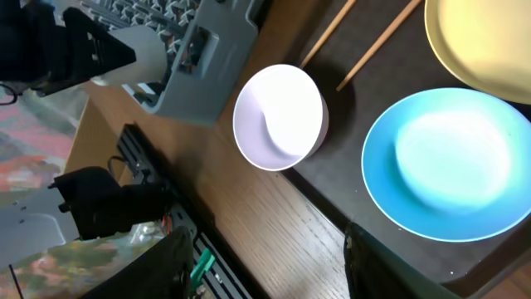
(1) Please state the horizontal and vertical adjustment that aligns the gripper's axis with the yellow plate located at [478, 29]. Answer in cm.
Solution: It's 18.7 cm right and 6.9 cm up in the gripper's frame.
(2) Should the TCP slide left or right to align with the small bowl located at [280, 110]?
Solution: The answer is right.
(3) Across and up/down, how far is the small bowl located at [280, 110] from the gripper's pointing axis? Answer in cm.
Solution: To line the gripper up with the small bowl located at [280, 110] in its own frame, it should move 2.1 cm right and 3.0 cm down.
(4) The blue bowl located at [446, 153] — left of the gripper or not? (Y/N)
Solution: N.
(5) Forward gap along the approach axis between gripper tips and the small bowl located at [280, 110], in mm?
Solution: About 265 mm, forward only.
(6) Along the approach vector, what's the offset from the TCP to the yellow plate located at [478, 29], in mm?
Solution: Around 185 mm to go.
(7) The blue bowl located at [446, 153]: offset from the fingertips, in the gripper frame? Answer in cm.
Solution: In gripper coordinates, the offset from the fingertips to the blue bowl located at [446, 153] is 16.6 cm right, 3.4 cm down and 14.8 cm forward.
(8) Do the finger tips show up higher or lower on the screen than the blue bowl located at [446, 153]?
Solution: In the camera image, the finger tips appear lower than the blue bowl located at [446, 153].
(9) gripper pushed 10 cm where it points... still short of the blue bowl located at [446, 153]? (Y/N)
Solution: Y.
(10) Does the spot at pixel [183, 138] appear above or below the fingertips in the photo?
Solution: In the photo, the spot at pixel [183, 138] is above the fingertips.
